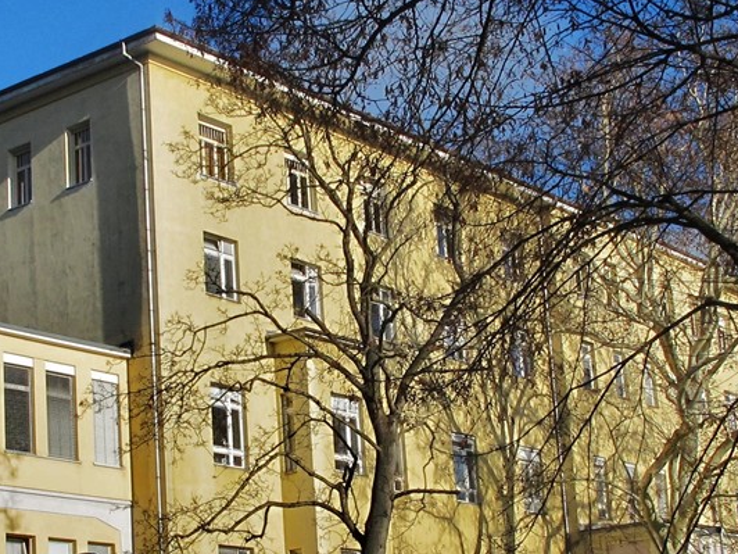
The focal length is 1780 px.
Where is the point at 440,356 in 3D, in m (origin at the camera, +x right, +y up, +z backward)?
(0.45, -0.50, -11.35)

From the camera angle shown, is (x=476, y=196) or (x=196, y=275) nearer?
(x=476, y=196)

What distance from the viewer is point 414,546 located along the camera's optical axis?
147ft

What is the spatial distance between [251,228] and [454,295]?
32.9 metres

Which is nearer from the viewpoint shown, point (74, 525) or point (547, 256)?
point (547, 256)

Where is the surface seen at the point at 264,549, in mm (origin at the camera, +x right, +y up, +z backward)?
(-2460, -6375, -41658)

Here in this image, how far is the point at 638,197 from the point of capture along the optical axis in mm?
10593

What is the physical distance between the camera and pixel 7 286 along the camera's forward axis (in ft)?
142

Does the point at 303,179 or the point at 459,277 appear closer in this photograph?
the point at 459,277

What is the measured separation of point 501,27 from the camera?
10.5m

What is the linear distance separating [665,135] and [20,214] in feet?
113

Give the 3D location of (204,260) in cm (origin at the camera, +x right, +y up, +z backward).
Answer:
(-391, 40, -4217)

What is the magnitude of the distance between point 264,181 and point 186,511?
736cm

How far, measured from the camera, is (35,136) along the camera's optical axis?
43520 mm

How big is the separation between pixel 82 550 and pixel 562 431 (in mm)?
29611

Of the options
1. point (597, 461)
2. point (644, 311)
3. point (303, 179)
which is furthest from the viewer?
point (597, 461)

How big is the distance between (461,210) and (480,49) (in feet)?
3.88

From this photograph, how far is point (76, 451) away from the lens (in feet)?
131

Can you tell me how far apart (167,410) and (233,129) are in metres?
7.44

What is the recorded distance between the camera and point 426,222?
47.9 ft

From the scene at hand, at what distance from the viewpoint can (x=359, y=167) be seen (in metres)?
12.3

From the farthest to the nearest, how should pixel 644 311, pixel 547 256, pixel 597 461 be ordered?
1. pixel 597 461
2. pixel 644 311
3. pixel 547 256

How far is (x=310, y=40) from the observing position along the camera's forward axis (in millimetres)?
10743
